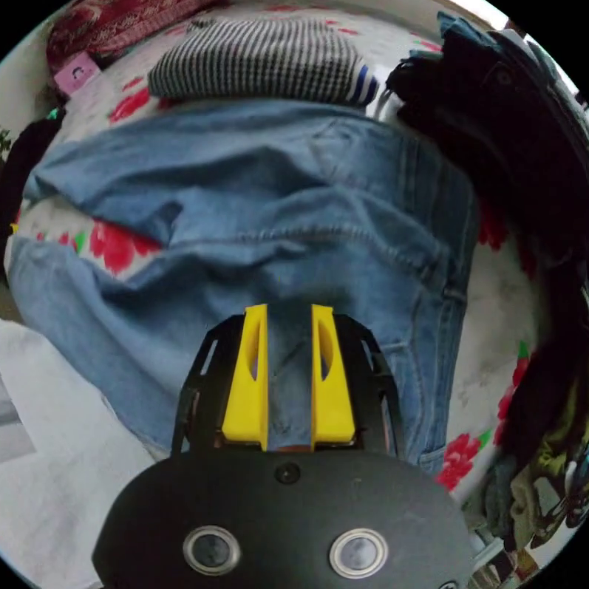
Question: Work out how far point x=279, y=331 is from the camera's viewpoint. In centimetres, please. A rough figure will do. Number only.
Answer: 20

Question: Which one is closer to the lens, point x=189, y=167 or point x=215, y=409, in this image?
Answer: point x=215, y=409

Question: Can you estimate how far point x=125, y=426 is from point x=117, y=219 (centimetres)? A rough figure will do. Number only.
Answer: 31

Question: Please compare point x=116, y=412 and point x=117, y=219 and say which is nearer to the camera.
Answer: point x=116, y=412

